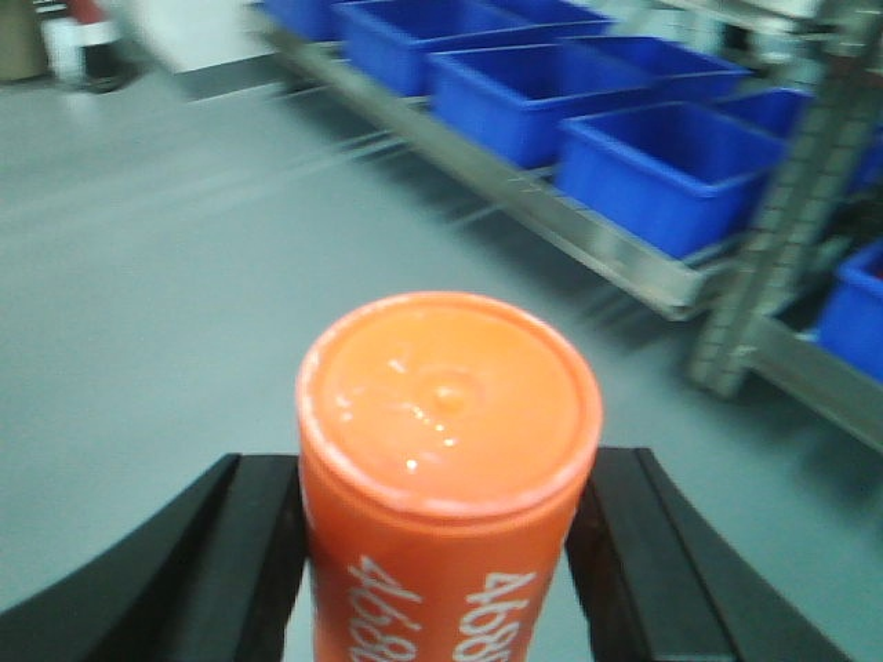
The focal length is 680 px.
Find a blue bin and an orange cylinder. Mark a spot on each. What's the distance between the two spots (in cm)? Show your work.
Blue bin: at (504, 106), depth ≈ 154.3 cm
Orange cylinder: at (449, 413), depth ≈ 10.3 cm
Gap across the image ≈ 49.1 cm
Depth gap = 154.3 − 10.3 = 144.0 cm
Distance = √(gap across the image² + depth gap²) = √(49.1² + 144.0²) = 152.1 cm
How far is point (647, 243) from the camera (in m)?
1.405
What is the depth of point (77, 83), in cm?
242.9
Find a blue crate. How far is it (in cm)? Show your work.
Position in the image: (669, 189)
Opposite edges: (584, 117), (745, 210)
Size in the image = √((745 − 584)² + (210 − 117)²) = 186 px
Physical size ≈ 39.2 cm
Depth = focal length × physical size / size in the image = 680 × 39.2 / 186 = 143.3 cm
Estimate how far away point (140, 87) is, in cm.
250.1
